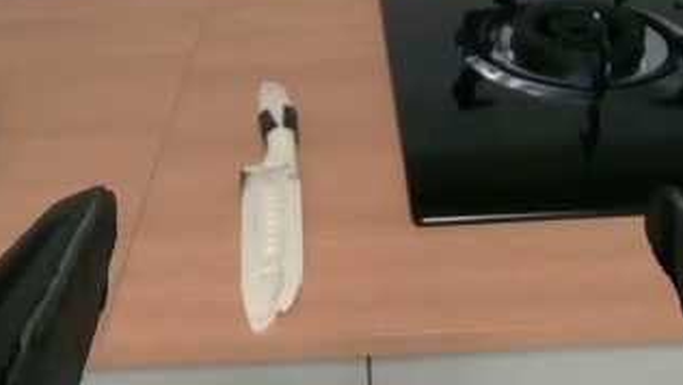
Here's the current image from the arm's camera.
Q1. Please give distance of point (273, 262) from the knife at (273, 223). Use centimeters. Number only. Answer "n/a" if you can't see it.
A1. 3.1

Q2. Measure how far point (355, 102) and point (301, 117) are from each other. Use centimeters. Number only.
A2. 4.6

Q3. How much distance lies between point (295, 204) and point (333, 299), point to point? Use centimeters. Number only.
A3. 7.6

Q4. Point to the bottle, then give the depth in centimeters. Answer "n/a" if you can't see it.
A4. n/a

